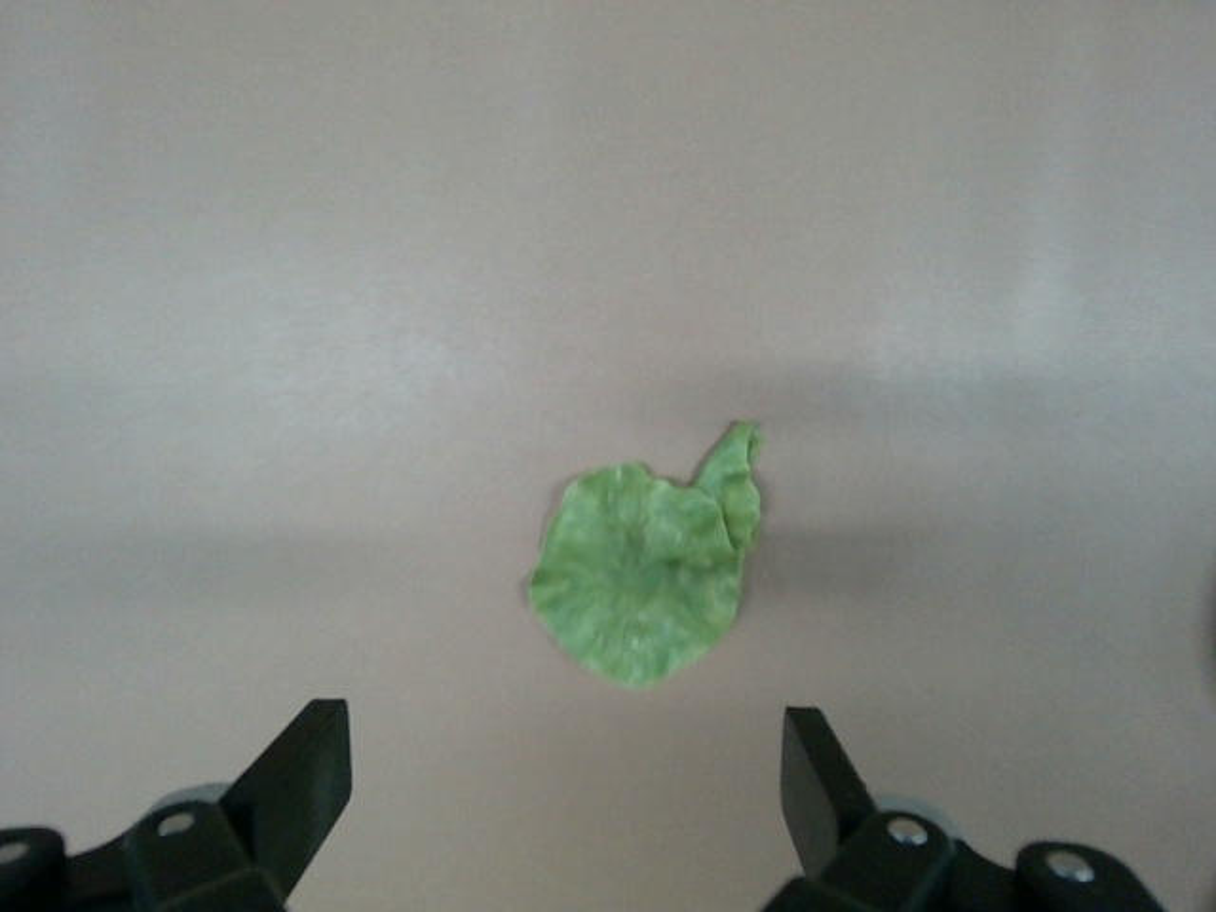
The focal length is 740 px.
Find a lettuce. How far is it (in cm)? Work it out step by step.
Pixel: (643, 576)
Edges: (533, 607), (754, 533)
Apparent size = sqrt((754 - 533)^2 + (607 - 533)^2) = 233 px
Physical size: about 12.7 cm
Distance = focal length * physical size / apparent size = 740 * 12.7 / 233 = 40.3 cm
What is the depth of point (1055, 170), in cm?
39.0
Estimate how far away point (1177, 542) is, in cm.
41.3
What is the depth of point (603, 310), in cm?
39.1
